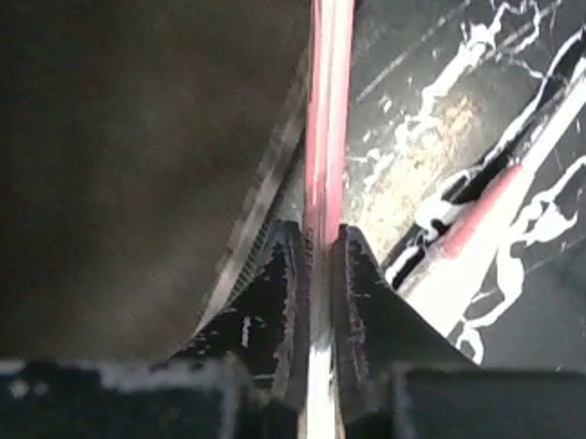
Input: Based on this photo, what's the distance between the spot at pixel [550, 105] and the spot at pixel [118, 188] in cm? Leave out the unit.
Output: 16.7
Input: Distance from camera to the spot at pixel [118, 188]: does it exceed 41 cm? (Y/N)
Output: N
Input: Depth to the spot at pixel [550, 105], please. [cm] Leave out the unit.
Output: 26.9
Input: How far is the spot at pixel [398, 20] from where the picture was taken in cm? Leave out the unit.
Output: 24.5
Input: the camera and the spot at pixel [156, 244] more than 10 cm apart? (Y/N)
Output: Y
